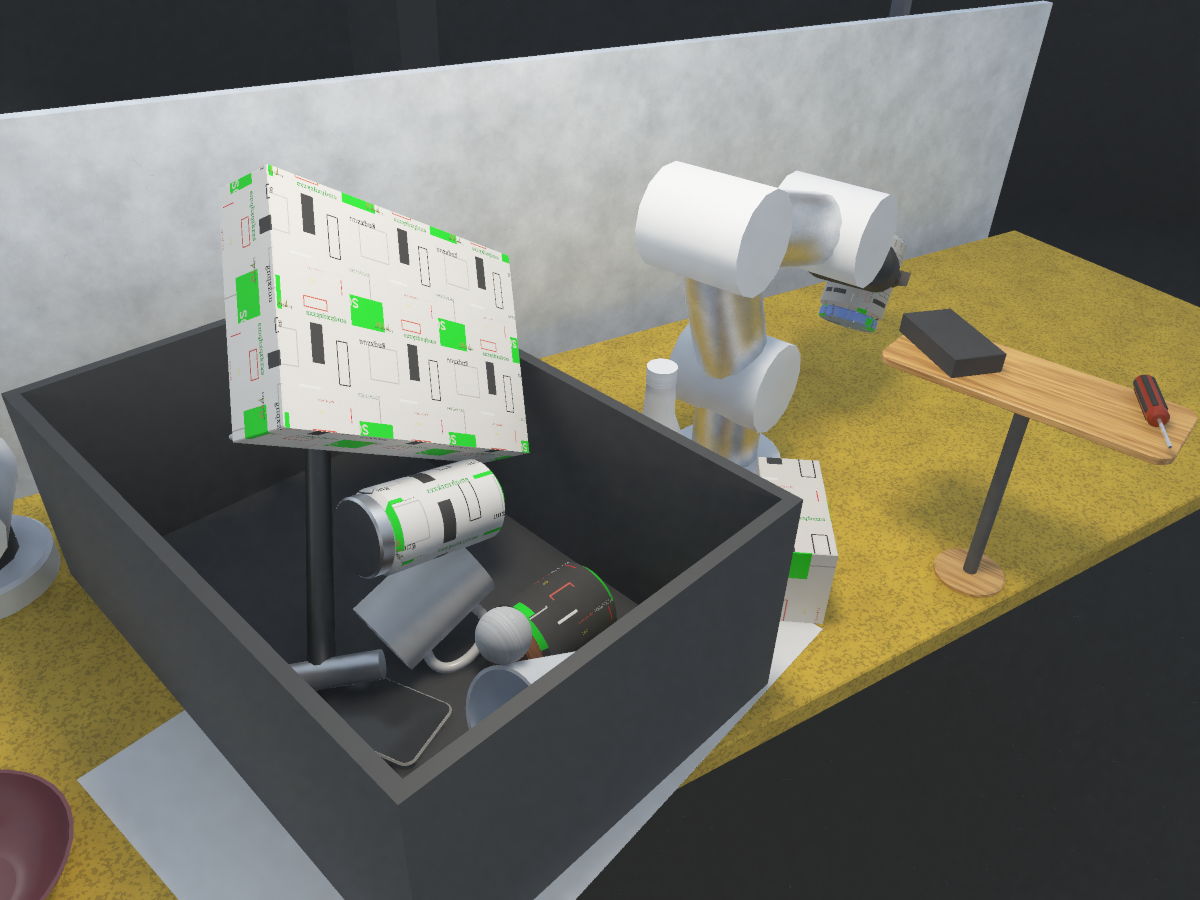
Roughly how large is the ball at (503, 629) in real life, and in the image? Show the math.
True size ≈ 4.1 cm
Edges: (503, 607), (503, 664)
Size in pixels = 664 - 607 = 57 px
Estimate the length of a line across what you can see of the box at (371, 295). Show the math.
True size ≈ 20.6 cm
Edges: (366, 202), (381, 454)
Size in pixels = √((381 - 366)² + (454 - 202)²) = 252 px
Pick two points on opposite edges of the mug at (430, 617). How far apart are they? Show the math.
True size ≈ 10.7 cm
Edges: (394, 652), (483, 568)
Size in pixels = √((483 - 394)² + (652 - 568)²) = 122 px
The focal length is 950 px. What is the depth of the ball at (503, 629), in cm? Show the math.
Distance from the camera = focal length × true size / size in pixels = 950 × 4.1 / 57 = 68.3 cm
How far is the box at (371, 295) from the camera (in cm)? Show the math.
Distance from the camera = focal length × true size / size in pixels = 950 × 20.6 / 252 = 77.7 cm
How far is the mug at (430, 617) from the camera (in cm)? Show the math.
Distance from the camera = focal length × true size / size in pixels = 950 × 10.7 / 122 = 83.3 cm
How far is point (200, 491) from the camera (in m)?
1.051
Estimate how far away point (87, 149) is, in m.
1.006
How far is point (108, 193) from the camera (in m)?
1.038
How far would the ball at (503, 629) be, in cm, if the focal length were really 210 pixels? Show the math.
Distance from the camera = focal length × true size / size in pixels = 210 × 4.1 / 57 = 15.1 cm
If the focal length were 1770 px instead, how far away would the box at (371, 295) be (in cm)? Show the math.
Distance from the camera = focal length × true size / size in pixels = 1770 × 20.6 / 252 = 144.7 cm
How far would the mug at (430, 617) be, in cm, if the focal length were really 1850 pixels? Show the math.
Distance from the camera = focal length × true size / size in pixels = 1850 × 10.7 / 122 = 162.3 cm
